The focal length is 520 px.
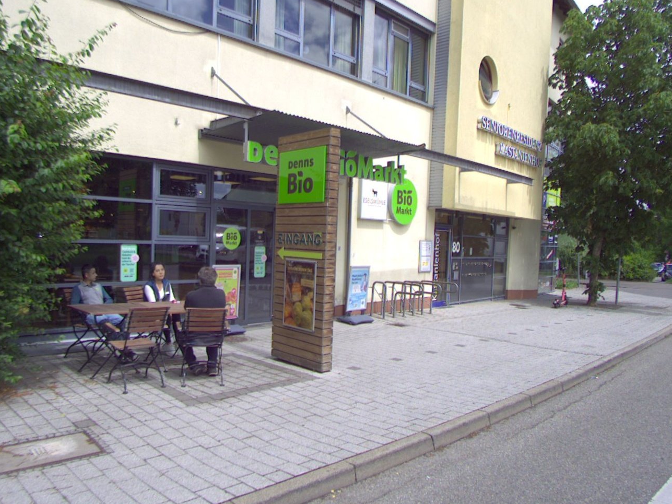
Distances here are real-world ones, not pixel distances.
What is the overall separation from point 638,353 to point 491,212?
27.1 ft

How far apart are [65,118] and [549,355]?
7.51m

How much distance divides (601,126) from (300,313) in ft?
42.1

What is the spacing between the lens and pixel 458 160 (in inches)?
494

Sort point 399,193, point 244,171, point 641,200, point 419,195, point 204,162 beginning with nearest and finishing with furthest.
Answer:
point 204,162, point 244,171, point 399,193, point 419,195, point 641,200

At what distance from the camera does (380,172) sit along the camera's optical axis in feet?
32.8

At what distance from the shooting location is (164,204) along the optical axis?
8441mm

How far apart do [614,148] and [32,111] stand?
16173 millimetres

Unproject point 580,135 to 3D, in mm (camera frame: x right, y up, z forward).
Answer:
(7113, 3280, 16089)

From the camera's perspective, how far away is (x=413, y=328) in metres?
10.6

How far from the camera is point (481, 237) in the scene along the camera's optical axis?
19332mm

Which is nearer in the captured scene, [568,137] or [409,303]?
[409,303]

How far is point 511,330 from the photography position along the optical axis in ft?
35.3

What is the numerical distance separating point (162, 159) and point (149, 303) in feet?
9.64

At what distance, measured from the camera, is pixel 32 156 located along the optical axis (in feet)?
15.0

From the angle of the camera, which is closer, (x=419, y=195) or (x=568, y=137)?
(x=419, y=195)

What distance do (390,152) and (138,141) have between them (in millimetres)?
5096

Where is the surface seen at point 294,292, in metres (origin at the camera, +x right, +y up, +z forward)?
(-0.56, -0.51, 6.83)

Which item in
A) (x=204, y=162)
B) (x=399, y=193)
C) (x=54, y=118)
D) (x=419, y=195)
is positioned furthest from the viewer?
(x=419, y=195)

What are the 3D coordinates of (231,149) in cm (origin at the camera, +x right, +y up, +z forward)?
(-190, 179, 929)

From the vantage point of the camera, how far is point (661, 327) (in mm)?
12492

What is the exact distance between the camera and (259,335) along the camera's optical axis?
349 inches

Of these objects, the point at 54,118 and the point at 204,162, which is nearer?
the point at 54,118
